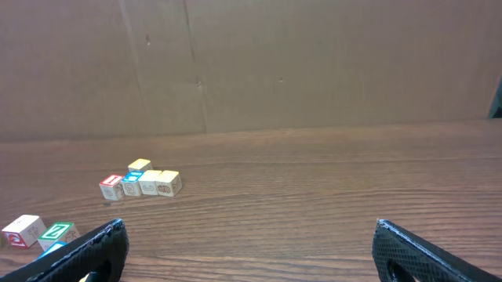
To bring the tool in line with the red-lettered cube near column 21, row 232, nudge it left.
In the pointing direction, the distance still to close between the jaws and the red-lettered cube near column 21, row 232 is 0.181 m.
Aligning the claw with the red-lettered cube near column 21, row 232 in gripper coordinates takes 0.304 m left and 0.181 m down.
